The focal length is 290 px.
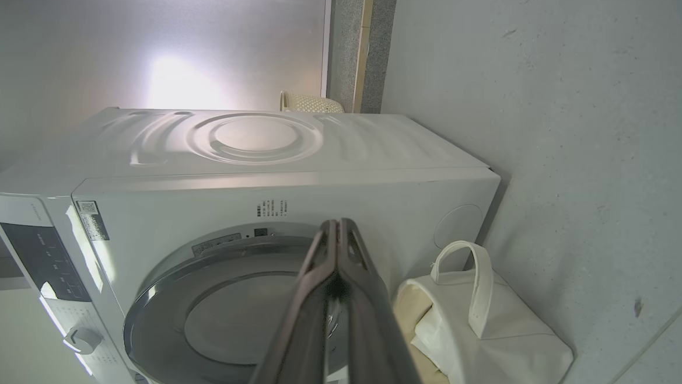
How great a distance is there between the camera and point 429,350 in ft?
2.150

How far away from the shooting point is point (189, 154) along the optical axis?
466 mm

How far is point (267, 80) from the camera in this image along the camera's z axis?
125.6cm

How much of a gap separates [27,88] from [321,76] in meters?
1.147

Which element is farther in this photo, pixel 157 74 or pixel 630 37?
pixel 157 74

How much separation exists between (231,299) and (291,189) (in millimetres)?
254

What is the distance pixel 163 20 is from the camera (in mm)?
1046

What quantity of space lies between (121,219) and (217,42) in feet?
3.260

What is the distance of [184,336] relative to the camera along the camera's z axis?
56.8cm

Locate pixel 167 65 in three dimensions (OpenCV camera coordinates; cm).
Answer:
(-69.6, -50.7, 111.6)

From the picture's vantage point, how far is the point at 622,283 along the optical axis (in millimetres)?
382

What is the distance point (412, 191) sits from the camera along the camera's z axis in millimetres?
512

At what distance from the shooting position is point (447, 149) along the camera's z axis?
25.54 inches

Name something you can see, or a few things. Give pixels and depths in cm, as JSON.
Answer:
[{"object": "woven container", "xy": [309, 102], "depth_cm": 109.4}]

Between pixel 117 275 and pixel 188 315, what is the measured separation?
0.154 m

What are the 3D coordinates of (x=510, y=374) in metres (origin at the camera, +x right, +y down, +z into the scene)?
(0.256, 0.276, 0.429)

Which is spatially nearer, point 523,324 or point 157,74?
point 523,324

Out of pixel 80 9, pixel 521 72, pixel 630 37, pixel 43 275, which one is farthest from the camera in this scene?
pixel 80 9
